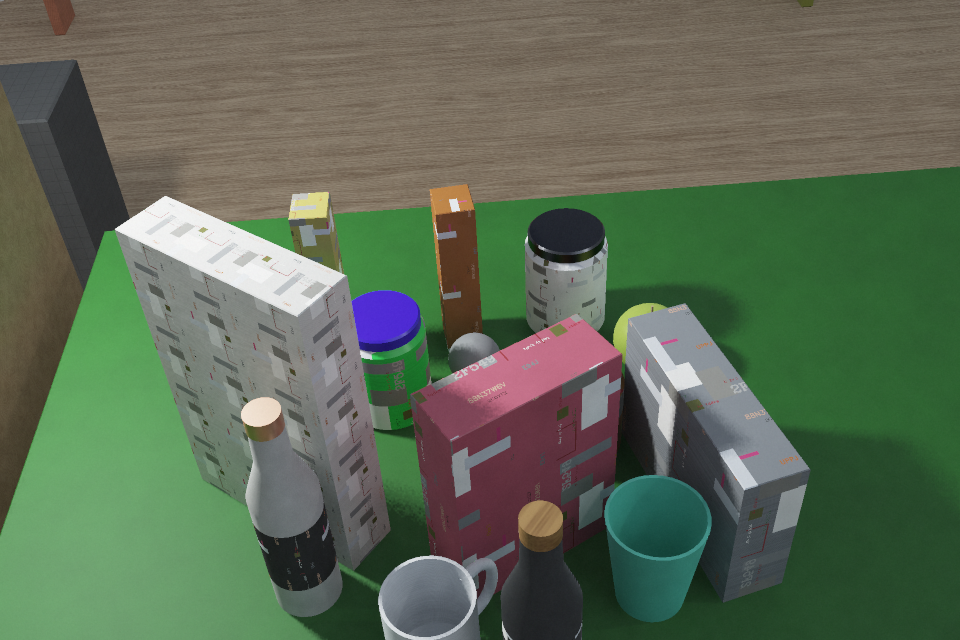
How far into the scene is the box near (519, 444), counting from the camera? Roughly 0.810 meters.
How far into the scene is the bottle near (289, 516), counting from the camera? Roughly 0.818 meters.
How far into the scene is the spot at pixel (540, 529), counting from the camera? Roughly 0.686 meters.
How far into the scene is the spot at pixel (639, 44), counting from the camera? Roughly 3.188 meters.
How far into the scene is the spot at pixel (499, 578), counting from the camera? Roughly 0.907 meters.
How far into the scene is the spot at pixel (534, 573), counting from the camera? Roughly 0.710 meters.
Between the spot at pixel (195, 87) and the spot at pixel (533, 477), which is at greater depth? The spot at pixel (195, 87) is further away.
